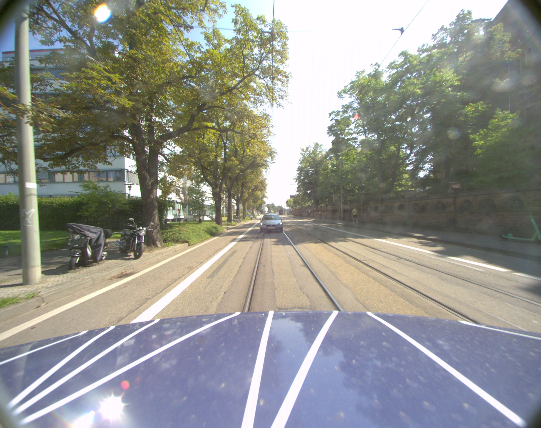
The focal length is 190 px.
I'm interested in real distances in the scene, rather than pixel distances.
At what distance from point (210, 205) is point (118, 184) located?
28.0 meters

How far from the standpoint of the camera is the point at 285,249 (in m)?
8.71

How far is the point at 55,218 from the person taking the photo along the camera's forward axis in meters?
17.1

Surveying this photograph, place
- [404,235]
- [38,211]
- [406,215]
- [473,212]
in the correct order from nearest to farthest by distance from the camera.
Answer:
[473,212] < [404,235] < [406,215] < [38,211]

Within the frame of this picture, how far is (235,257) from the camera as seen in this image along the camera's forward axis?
718 cm

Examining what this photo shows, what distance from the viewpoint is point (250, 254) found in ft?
25.4

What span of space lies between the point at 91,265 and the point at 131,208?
1396cm

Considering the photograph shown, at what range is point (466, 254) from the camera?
724 cm

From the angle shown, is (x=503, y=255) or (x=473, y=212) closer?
(x=503, y=255)

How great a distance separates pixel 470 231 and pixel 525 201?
2500mm

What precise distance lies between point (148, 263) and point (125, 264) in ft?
2.29

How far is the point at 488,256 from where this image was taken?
6949mm

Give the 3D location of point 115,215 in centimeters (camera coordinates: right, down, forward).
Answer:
(-1414, -10, 1719)

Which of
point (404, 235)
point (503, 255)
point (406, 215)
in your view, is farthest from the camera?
point (406, 215)

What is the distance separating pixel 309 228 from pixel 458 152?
14803 mm

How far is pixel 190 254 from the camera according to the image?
8.40 meters

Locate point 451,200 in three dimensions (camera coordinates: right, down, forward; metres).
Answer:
(10.36, -0.90, 10.91)

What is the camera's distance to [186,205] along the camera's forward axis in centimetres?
3263

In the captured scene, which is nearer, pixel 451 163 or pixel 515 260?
pixel 515 260

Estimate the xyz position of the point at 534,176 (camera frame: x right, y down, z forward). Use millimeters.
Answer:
(10414, -1573, 7516)

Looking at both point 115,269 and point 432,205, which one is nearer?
point 115,269

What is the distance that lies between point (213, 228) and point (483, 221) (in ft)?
54.9

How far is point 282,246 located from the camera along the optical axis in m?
9.51
